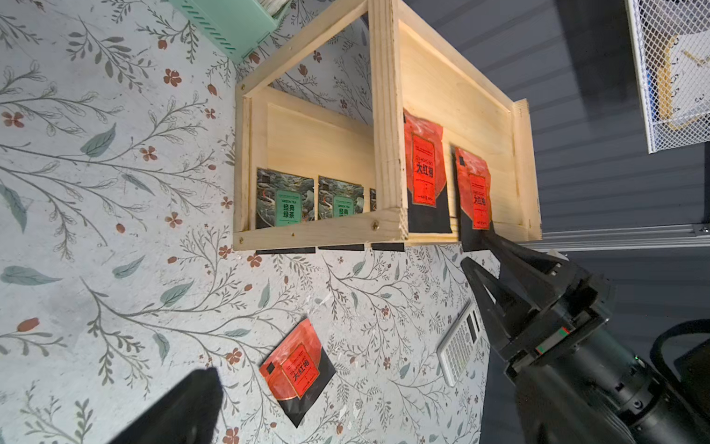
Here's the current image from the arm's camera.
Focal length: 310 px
Operator: Could you work out the distance between the spot at pixel (356, 162) and the orange-red tea bag @ (472, 187)?
A: 44 centimetres
B: 22 centimetres
C: 5 centimetres
D: 11 centimetres
Robot: B
Operator: i need the depth for the spot at pixel (154, 245)
A: 63 centimetres
B: 30 centimetres
Robot: B
Operator: i need the depth for the orange-red tea bag @ (472, 187)
A: 91 centimetres
B: 52 centimetres
C: 29 centimetres
D: 17 centimetres
Robot: C
Operator: How far does the spot at pixel (127, 170) lie from the point of view of this shot?
A: 133 centimetres
B: 62 centimetres
C: 29 centimetres
D: 285 centimetres
Robot: C
Operator: Can you tell how far the spot at pixel (94, 435) is from the camera?
A: 9 centimetres
B: 45 centimetres
C: 15 centimetres
D: 26 centimetres
Robot: D
Operator: What is the distance between the spot at pixel (94, 435) and the spot at pixel (144, 293), measured point to point?
A: 17 centimetres
B: 28 centimetres
C: 10 centimetres
Robot: C
Operator: Which is nearest the camera out of the spot at pixel (98, 28) and the spot at pixel (356, 162)?
A: the spot at pixel (356, 162)
B: the spot at pixel (98, 28)
Robot: B
